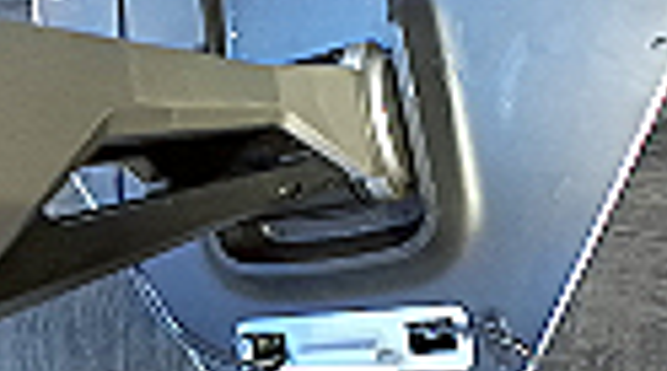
pixel column 605, row 255 vs pixel column 8, row 233 nearer camera	pixel column 8, row 233
Euclidean distance pixel column 368, row 72 to pixel column 137, row 341	91.9 centimetres
camera range to pixel column 411, row 158	38.6 centimetres
closer one (pixel column 137, row 341, pixel column 438, row 126)	pixel column 438, row 126
pixel column 8, row 233 to pixel column 438, row 126 straight line	32.9 centimetres
sensor-to-pixel column 368, row 72 distance	33.7 centimetres
